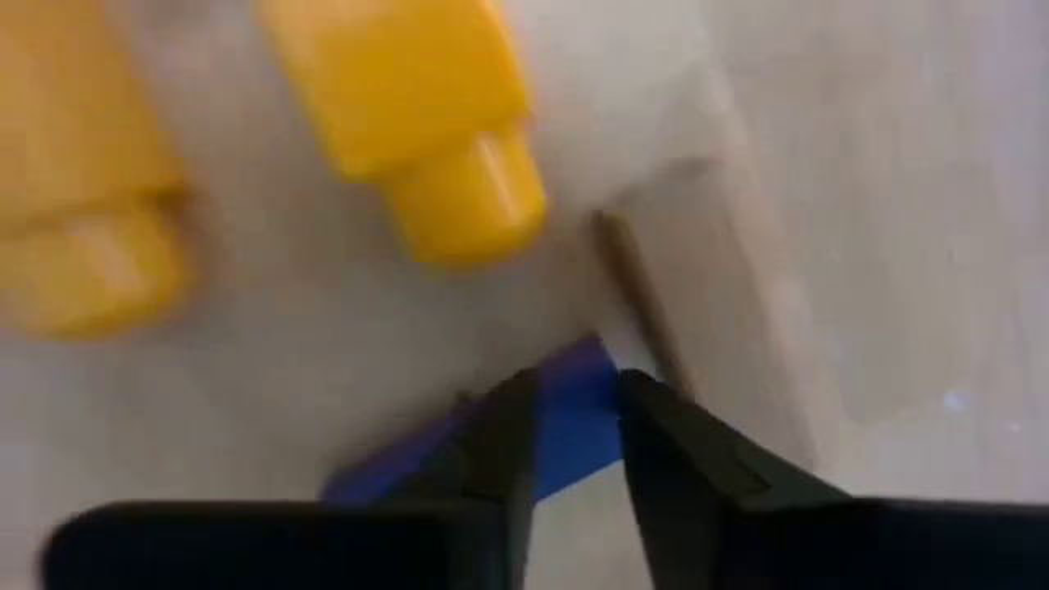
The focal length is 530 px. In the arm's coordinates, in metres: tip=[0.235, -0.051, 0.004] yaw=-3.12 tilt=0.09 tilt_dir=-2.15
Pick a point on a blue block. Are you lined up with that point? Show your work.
Blue block: at (558, 430)
Where the gripper would land: (579, 387)
Offset right in the picture ≈ -0.005 m
Offset up in the picture ≈ -0.009 m
Picture right, in the arm's axes = (cos(yaw), sin(yaw)) = (cos(-3.12), sin(-3.12)) = (-1.000, -0.022)
Picture up, in the arm's axes = (-sin(yaw), cos(yaw)) = (0.022, -1.000)
Move = offset right × picture right + offset up × picture up = -0.005 × (-1.000, -0.022) + (-0.009) × (0.022, -1.000) = (0.005, 0.009) m
Goal = tip + move = (0.235, -0.051) + (0.005, 0.009) = (0.240, -0.042) m
Distance to move = √(0.005² + 0.009²) = 0.010 m
Lined up (within 0.02 m)? 0.010 < 0.02, so yes
